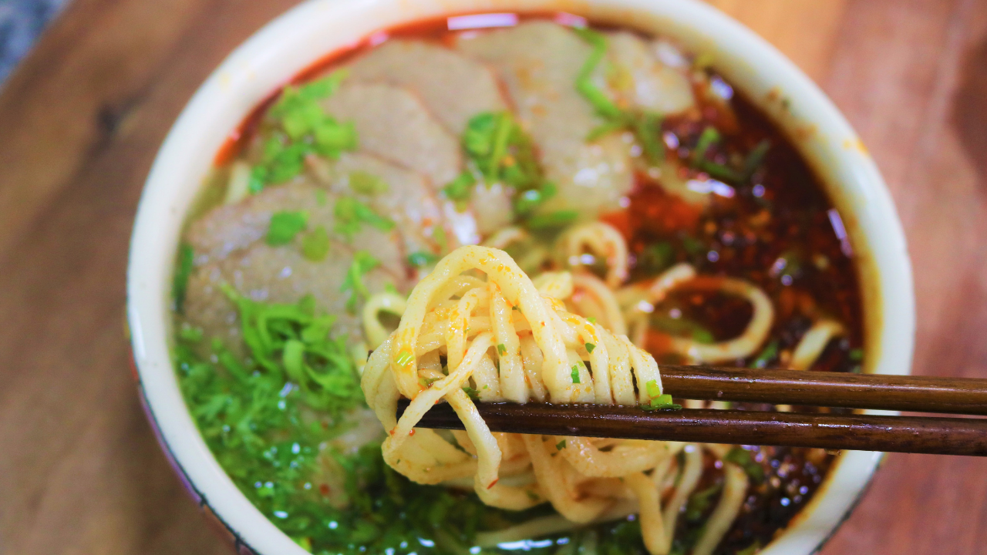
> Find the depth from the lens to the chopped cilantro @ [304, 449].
7.9 inches
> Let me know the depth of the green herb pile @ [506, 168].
9.2 inches
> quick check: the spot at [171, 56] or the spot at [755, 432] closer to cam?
The spot at [755, 432]
